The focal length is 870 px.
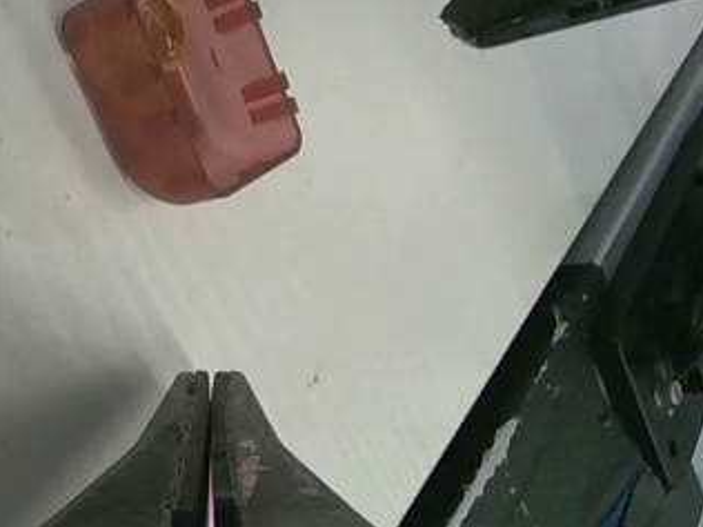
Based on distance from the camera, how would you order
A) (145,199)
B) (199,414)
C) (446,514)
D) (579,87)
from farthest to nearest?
(579,87)
(446,514)
(145,199)
(199,414)

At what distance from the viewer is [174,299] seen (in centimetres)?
15.7

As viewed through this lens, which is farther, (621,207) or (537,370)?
(621,207)

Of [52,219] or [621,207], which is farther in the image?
[621,207]

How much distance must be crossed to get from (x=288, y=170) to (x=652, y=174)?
202 millimetres

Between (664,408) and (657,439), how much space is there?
1.2 cm

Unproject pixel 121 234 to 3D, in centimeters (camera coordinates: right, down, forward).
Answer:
(-4.0, -0.5, 14.9)

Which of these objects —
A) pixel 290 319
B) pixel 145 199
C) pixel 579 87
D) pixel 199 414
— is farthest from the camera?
pixel 579 87

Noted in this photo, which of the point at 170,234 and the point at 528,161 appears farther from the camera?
the point at 528,161

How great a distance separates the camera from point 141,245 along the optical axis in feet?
0.50

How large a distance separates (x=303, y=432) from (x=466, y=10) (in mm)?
92

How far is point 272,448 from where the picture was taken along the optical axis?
0.11 m

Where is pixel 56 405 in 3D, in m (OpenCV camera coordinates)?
(-0.047, 0.023, 0.135)

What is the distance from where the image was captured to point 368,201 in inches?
8.17

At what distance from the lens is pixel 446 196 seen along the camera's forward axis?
0.771 ft

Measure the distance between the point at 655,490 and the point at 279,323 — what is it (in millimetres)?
188

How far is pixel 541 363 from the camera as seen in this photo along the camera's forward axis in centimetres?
26.2

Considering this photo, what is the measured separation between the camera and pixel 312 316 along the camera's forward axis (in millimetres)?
187

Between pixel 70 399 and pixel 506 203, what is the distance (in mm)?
158

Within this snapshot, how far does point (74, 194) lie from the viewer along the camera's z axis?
14.2 centimetres

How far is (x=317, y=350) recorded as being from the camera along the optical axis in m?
0.19

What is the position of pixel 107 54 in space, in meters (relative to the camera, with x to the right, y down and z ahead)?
(-0.040, -0.034, 0.138)

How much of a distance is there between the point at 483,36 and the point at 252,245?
0.217 feet
